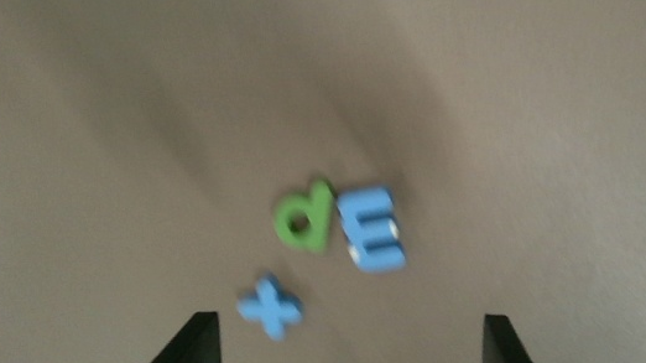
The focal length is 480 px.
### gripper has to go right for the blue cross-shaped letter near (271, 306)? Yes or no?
no

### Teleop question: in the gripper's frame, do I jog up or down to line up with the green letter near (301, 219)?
up

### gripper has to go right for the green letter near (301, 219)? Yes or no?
no

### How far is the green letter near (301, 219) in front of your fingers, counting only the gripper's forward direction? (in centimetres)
approximately 6.5cm

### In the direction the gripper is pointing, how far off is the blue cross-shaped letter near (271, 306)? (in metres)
approximately 0.067m

